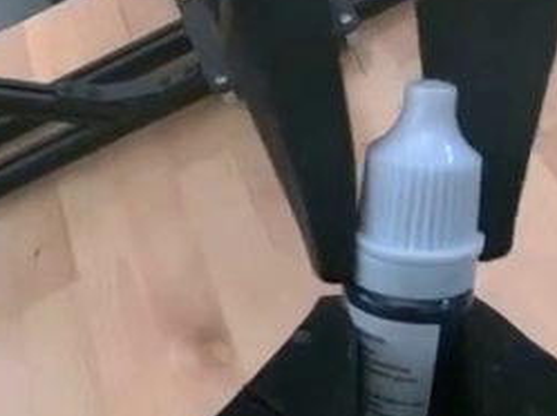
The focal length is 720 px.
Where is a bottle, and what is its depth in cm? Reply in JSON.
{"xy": [421, 238], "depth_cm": 9.0}
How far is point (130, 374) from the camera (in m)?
0.48
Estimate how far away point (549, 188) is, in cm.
46.6
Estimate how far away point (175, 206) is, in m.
0.53
